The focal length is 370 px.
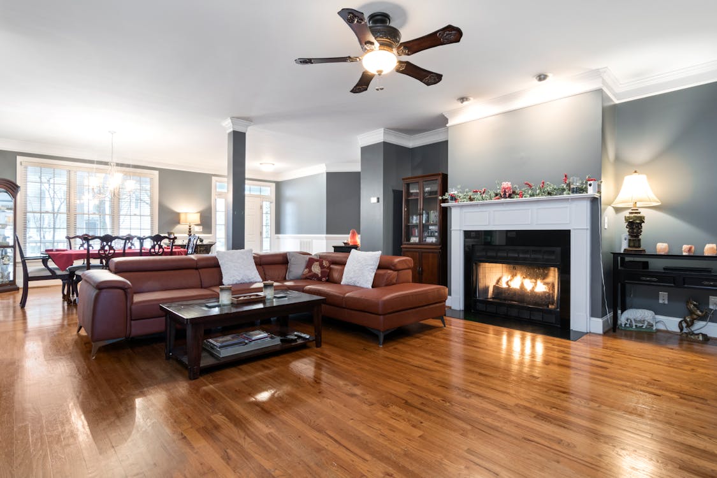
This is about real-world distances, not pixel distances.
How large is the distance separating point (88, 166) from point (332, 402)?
25.7ft

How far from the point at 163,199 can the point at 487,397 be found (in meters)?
8.32

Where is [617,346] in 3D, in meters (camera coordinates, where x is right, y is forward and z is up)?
(2.45, 3.53, -1.02)

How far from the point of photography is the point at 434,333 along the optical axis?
13.1ft

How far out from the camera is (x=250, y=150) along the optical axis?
7.80 metres

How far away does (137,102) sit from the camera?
483 centimetres

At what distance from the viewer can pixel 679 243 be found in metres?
4.00

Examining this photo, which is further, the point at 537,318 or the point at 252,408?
the point at 537,318

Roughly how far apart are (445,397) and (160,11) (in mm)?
3485

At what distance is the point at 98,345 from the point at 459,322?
3692mm

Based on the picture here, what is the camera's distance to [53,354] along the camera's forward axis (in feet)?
10.4

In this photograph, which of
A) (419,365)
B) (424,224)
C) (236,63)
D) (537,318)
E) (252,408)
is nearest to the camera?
(252,408)

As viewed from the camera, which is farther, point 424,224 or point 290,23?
point 424,224

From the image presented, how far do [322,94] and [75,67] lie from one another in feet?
8.47

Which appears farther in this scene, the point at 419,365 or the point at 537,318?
the point at 537,318

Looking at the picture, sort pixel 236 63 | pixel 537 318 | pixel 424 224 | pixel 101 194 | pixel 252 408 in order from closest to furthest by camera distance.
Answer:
pixel 252 408 < pixel 236 63 < pixel 537 318 < pixel 424 224 < pixel 101 194

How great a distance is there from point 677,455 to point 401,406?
136 cm

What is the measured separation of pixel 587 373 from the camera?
283 centimetres

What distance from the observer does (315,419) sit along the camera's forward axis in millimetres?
2098

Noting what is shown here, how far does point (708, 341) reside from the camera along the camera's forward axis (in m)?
3.66

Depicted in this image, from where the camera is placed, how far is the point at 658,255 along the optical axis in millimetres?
3795

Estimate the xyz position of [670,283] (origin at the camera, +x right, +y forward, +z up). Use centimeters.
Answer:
(309, 368, -45)

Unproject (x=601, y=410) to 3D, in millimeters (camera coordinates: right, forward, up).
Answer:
(1455, 2221, -1026)
